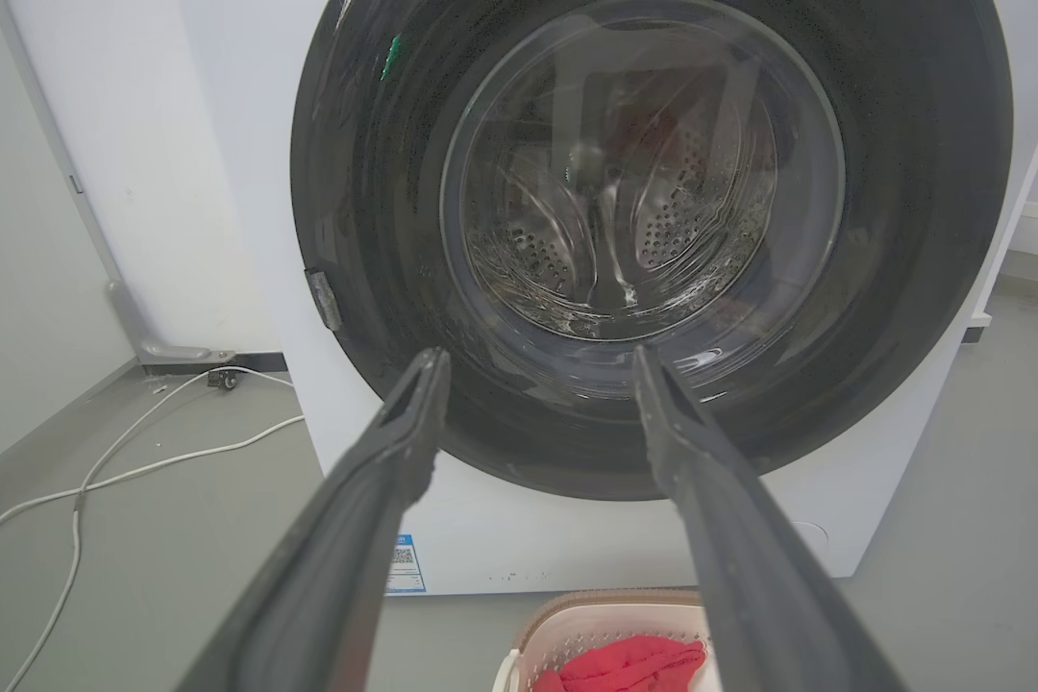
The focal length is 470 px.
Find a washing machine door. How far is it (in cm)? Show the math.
Pixel: (901, 239)
Opposite edges: (300, 250), (986, 250)
Size in pixels = 986 - 300 = 686 px
Real size ~ 48.9 cm
Distance = focal length * real size / size in pixels = 470 * 48.9 / 686 = 33.5 cm
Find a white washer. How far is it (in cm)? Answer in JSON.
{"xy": [257, 192], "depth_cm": 34.3}
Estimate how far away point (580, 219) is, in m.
0.411
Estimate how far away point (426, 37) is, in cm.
28.3
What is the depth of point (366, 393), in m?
0.424
